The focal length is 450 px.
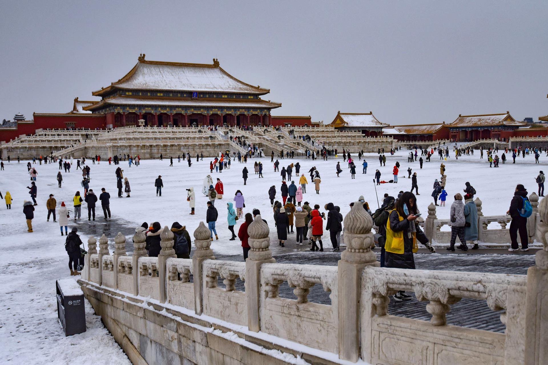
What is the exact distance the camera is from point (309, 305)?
452 centimetres

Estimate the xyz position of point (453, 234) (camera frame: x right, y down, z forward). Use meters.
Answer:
(4.16, 1.20, 10.41)

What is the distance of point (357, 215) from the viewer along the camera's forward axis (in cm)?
391

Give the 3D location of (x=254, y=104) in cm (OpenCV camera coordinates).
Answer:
(-340, -1341, 7675)

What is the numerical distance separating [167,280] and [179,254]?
1.11m

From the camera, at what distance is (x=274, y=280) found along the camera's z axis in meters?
4.87

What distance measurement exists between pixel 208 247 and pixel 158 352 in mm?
2166

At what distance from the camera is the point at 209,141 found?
51875mm

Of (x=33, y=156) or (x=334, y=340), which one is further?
(x=33, y=156)

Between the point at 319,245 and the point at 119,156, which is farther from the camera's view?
the point at 119,156

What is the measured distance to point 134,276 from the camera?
800cm

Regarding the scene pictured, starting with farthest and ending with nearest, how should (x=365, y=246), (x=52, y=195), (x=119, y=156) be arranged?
(x=119, y=156), (x=52, y=195), (x=365, y=246)

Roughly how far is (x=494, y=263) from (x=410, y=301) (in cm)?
359

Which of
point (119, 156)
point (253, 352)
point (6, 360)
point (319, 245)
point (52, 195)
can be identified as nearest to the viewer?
point (253, 352)

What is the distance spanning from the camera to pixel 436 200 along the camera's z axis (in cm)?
1959

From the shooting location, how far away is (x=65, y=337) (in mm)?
8227

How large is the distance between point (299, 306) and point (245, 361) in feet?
3.52

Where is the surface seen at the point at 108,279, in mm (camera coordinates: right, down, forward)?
(-3563, 2092, 9625)

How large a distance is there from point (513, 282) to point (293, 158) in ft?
142

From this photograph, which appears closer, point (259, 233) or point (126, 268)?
point (259, 233)

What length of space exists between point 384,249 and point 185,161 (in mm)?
38107

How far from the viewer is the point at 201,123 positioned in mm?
73438

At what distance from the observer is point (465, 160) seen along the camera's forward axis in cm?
4459
